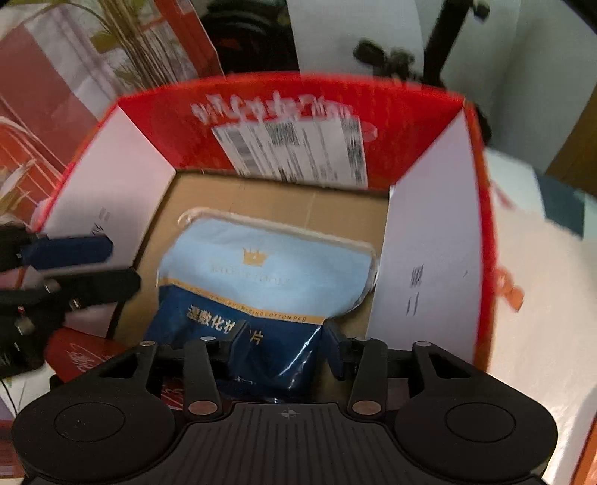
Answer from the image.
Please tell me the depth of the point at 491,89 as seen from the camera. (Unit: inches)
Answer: 26.3 inches
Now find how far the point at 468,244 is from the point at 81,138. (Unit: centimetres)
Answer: 59.8 centimetres
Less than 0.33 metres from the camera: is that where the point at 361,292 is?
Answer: yes
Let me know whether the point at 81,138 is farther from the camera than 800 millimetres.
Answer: no
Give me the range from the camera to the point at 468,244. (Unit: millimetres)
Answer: 113 millimetres
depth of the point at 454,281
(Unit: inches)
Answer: 4.6 inches
